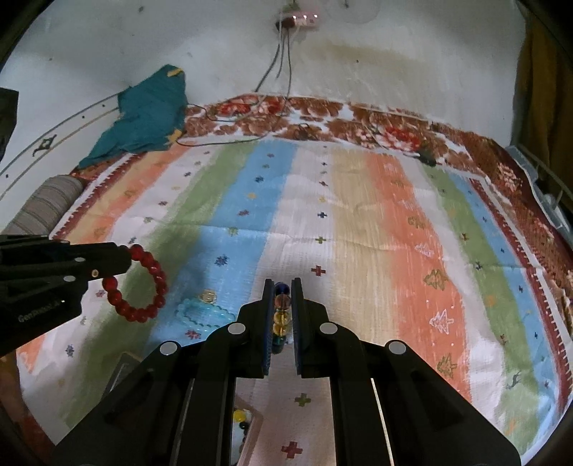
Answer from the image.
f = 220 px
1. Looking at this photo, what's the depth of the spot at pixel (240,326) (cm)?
7.8 cm
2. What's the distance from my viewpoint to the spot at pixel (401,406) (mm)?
42 mm
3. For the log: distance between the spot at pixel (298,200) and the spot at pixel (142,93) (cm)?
100.2 cm
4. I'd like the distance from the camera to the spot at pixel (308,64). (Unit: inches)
27.3 in
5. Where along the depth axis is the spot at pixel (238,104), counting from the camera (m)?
0.814 m
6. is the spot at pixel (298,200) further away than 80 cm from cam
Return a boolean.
false
